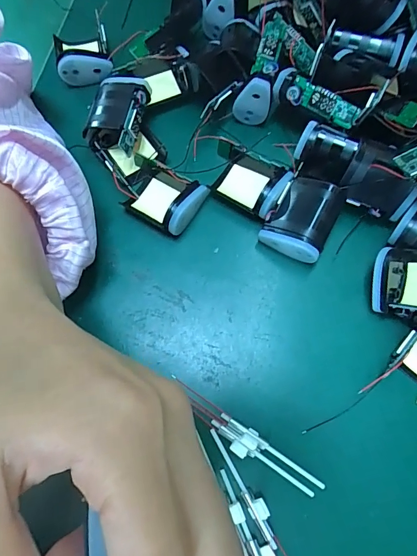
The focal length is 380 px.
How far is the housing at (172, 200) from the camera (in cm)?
22.9
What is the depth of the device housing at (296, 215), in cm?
22.1
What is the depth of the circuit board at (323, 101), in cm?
22.3
